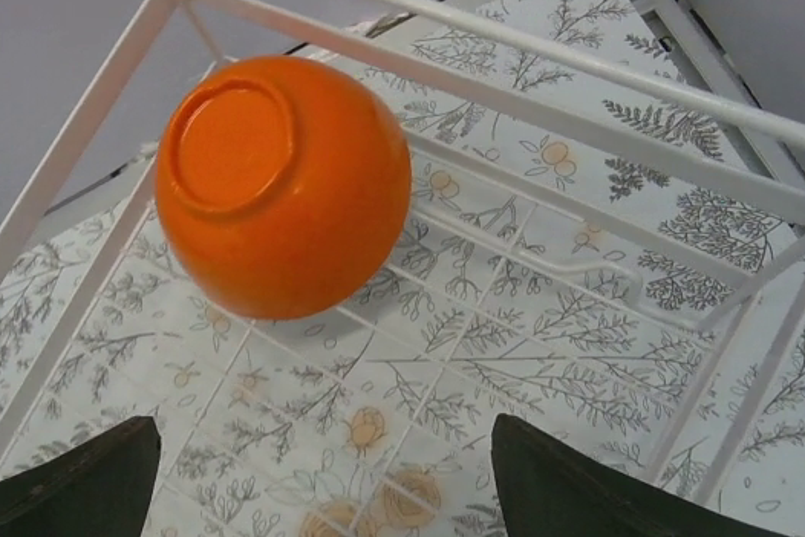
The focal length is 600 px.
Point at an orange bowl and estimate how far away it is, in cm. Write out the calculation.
Location: (283, 175)
Edges: (283, 57), (283, 318)
Apparent size = 318 - 57 = 261 px
Actual size ≈ 10.3 cm
Depth = focal length * actual size / apparent size = 600 * 10.3 / 261 = 23.7 cm
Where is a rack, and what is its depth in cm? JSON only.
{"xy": [609, 285], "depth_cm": 27.8}
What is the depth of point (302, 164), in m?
0.22
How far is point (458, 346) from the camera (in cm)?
29.1
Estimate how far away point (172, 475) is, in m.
0.32
